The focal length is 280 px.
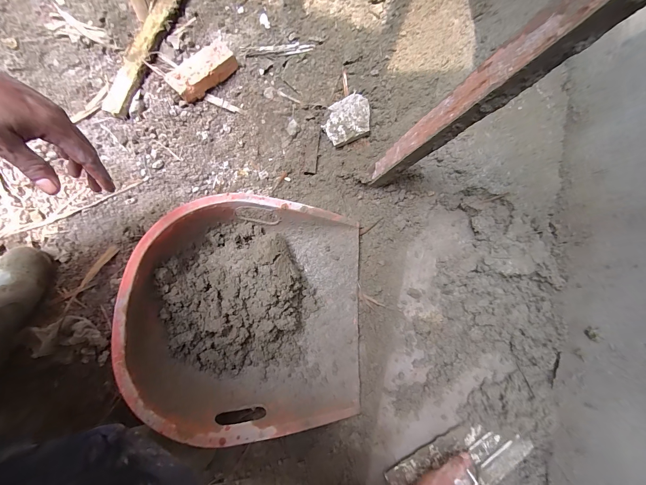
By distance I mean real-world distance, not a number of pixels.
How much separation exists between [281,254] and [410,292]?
27.7 centimetres

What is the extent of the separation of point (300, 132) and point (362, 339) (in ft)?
1.64

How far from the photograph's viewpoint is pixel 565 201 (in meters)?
0.59

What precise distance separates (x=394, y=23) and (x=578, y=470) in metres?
1.05

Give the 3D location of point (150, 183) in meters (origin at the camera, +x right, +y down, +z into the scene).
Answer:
(-0.404, -0.138, 0.649)

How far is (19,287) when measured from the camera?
0.53 metres

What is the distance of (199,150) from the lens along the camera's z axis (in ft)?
2.20

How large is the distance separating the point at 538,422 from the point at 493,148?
0.54m

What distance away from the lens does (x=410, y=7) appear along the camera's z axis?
2.546ft

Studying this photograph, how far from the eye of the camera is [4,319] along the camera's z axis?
508 millimetres

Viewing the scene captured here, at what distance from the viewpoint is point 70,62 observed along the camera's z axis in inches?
27.07

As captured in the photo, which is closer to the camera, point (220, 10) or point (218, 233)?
point (218, 233)

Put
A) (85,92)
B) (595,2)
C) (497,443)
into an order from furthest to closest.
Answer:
(85,92) > (497,443) > (595,2)

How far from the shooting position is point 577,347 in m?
0.49

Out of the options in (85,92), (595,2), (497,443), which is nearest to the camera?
(595,2)

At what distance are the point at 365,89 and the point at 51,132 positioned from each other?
2.111 feet

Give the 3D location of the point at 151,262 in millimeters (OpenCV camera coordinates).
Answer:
(-296, 35, 477)

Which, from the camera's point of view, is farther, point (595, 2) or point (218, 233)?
point (218, 233)

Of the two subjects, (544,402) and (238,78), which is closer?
(544,402)

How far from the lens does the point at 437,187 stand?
0.63 meters

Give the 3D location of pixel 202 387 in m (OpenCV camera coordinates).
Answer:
(-0.225, 0.270, 0.514)

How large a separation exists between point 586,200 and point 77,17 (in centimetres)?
127.7

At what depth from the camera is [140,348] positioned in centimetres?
45.4
